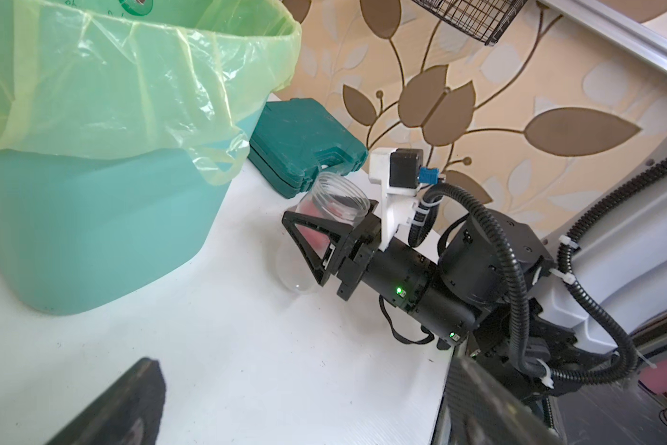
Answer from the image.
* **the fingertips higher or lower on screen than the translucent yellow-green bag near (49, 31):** lower
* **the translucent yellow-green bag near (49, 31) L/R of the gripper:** left
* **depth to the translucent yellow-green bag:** 12.3 cm
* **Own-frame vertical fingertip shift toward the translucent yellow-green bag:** up
